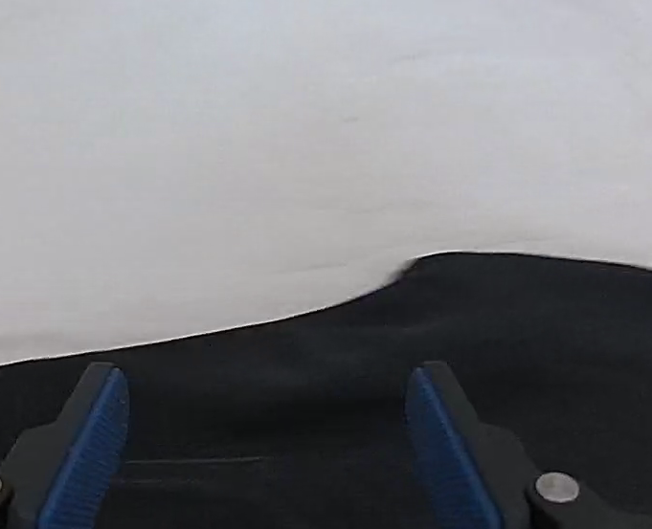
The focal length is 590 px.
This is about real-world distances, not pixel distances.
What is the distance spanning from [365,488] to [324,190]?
16.1 centimetres

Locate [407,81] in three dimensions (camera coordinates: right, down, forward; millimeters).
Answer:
(57, -123, 381)

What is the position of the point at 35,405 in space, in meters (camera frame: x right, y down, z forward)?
(-0.096, 0.049, 0.176)

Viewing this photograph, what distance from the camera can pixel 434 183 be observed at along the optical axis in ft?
0.997

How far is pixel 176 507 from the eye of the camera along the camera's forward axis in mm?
164

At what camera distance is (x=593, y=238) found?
0.281 m

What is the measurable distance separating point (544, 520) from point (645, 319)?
0.192 metres

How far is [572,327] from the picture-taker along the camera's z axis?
0.729 feet

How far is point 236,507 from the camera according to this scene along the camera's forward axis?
16.6 cm

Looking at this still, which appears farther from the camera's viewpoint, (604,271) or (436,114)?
(436,114)

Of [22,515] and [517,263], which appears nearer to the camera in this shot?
[22,515]

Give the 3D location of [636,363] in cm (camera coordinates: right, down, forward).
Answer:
(12.7, 4.2, 21.3)

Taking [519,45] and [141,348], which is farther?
[519,45]

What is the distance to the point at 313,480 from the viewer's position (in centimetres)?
17.3

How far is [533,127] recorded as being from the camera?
353mm

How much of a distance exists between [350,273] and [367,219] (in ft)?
0.120

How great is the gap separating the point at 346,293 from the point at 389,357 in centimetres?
5.1

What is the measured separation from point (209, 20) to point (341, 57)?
0.120 meters

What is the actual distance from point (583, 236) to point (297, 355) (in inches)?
6.69

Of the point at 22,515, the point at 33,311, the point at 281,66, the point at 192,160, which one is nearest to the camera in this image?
the point at 22,515

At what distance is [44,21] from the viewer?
16.46 inches

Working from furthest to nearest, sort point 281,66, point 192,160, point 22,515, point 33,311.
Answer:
point 281,66 > point 192,160 > point 33,311 > point 22,515

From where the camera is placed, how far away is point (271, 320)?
23.4 cm
